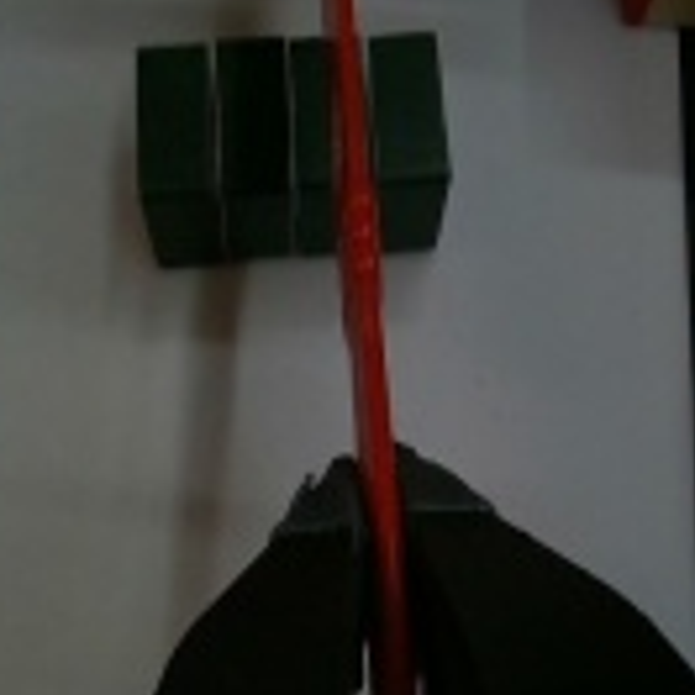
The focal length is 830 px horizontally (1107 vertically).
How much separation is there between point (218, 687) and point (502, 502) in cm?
19.3

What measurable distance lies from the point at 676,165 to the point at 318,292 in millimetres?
135

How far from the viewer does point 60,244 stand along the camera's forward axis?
10.81 inches

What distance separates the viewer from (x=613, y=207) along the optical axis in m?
0.292

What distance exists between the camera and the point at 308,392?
10.47 inches

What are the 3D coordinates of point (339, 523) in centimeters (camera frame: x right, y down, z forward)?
(-0.1, 1.8, 11.1)

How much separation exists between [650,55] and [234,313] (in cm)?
17.1

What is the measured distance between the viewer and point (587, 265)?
0.285 m

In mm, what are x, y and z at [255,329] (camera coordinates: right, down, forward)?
(-30, -4, 270)

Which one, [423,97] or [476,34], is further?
[476,34]

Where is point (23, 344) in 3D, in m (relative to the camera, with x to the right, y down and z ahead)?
(-0.104, -0.001, 0.265)

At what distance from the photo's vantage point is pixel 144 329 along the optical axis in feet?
0.880

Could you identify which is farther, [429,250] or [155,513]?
[429,250]

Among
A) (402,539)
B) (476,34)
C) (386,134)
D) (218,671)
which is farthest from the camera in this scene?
(476,34)

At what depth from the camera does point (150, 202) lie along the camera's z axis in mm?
238

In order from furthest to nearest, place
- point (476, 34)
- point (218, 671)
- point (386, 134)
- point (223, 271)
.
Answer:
point (476, 34), point (223, 271), point (386, 134), point (218, 671)

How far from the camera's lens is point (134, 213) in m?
0.279

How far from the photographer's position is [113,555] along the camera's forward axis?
249 millimetres

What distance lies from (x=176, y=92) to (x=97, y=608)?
0.117 meters

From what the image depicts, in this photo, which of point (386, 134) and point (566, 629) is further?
point (386, 134)

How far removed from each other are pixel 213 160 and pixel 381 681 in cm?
15.6

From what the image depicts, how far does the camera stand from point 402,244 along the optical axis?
0.904 feet
